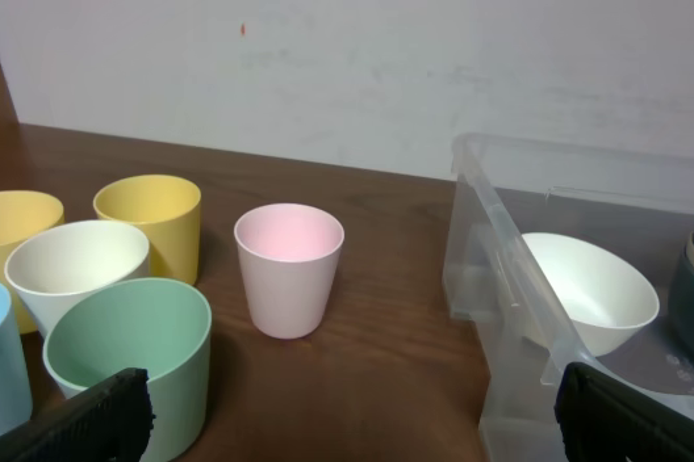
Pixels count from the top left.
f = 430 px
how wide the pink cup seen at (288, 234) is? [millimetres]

66 mm

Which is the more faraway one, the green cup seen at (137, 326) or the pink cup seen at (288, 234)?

The pink cup

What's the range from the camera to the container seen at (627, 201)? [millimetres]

377 mm

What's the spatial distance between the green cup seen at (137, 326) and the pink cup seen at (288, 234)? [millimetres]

131 mm

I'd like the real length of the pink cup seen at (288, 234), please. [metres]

0.101 m

